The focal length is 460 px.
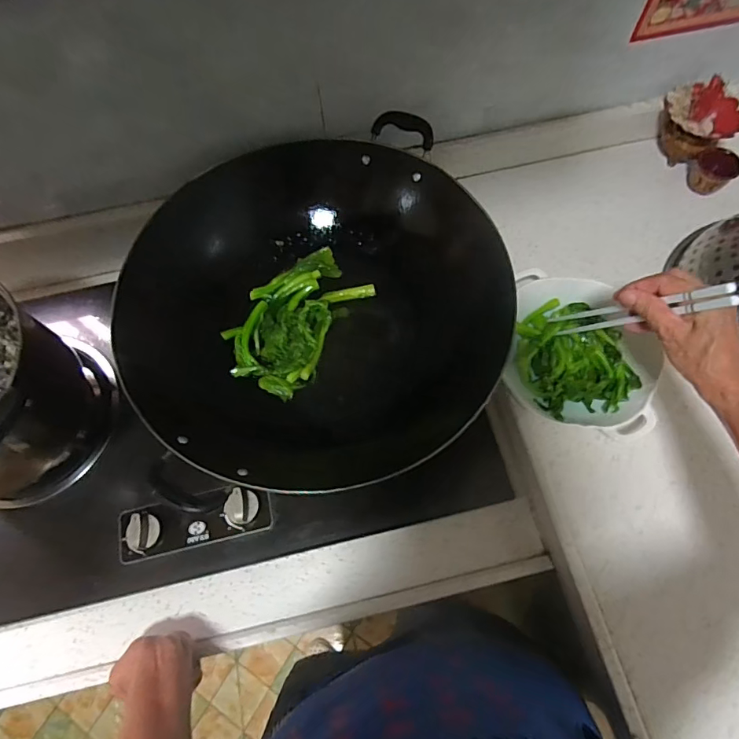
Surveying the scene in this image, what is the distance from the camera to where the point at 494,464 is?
58.0cm

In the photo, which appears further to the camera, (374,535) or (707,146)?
(707,146)

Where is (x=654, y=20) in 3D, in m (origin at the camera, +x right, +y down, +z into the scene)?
(0.350, -0.429, 0.568)

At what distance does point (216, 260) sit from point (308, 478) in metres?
0.280

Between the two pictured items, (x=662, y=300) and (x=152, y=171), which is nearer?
(x=662, y=300)

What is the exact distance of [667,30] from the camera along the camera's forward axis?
0.583m

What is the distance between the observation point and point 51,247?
2.201 ft

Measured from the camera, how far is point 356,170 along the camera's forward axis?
0.590 meters

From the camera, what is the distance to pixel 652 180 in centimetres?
70.6

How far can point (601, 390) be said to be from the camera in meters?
0.553

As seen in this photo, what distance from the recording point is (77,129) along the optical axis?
0.549m

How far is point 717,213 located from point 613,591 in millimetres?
550

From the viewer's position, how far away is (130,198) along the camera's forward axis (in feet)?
2.062

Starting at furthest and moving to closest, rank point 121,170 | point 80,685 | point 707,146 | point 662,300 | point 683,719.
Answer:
1. point 707,146
2. point 121,170
3. point 80,685
4. point 683,719
5. point 662,300

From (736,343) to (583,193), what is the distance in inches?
16.63

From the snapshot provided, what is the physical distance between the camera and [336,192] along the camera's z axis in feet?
1.963

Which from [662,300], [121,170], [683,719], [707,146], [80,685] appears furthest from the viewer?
[707,146]

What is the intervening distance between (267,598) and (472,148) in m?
0.666

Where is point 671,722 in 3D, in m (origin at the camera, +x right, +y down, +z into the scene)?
(0.294, 0.343, 0.450)

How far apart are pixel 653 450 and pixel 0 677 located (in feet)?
2.614

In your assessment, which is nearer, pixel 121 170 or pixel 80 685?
pixel 80 685

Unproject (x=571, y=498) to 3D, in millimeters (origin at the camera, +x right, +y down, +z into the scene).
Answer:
(235, 149, 536)

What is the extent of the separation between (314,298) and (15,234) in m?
0.442
